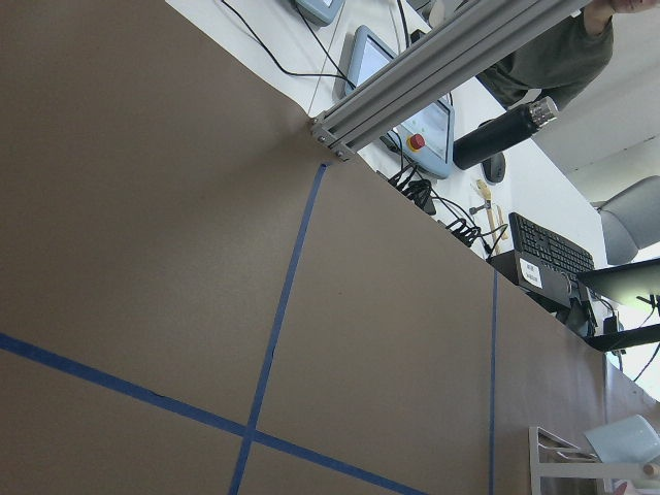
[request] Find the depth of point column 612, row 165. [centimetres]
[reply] 218.7 cm
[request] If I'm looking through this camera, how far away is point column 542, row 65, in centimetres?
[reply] 161.2 cm
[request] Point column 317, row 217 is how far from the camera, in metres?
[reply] 0.595 m
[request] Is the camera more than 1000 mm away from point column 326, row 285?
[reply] no
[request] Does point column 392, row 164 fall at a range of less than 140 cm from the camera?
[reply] yes
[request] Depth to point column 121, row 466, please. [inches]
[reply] 14.5 in
